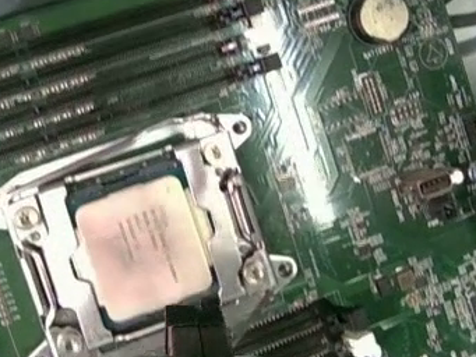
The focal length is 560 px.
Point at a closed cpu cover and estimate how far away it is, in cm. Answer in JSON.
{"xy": [201, 176], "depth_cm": 19.6}
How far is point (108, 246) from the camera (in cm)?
19.0
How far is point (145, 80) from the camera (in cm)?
19.8
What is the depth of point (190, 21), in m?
0.200
